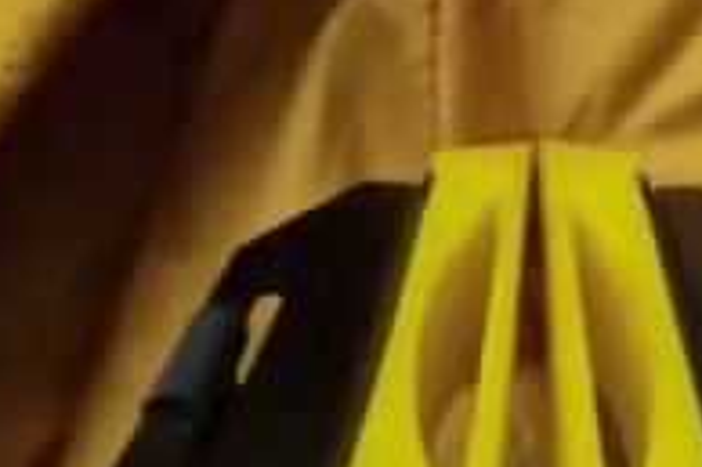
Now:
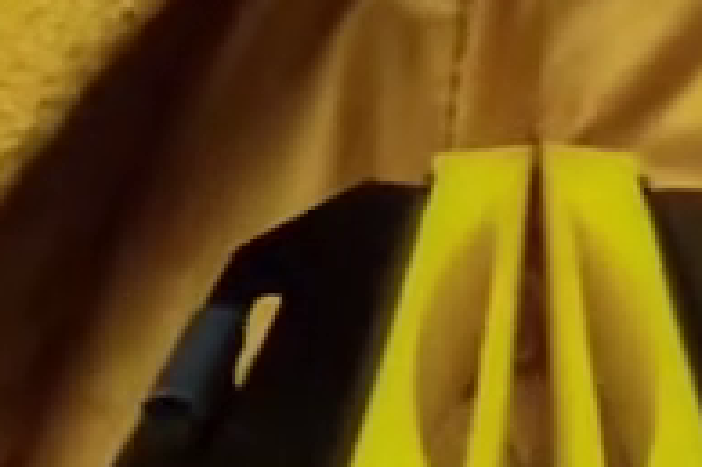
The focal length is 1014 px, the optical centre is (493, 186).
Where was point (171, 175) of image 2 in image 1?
[183, 177]
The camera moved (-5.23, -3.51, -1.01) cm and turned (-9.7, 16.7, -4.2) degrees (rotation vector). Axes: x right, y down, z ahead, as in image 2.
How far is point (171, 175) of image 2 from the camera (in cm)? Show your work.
In image 1: (183, 177)
Lens distortion: too large to triangulate
Estimated depth ≈ 16.7 cm
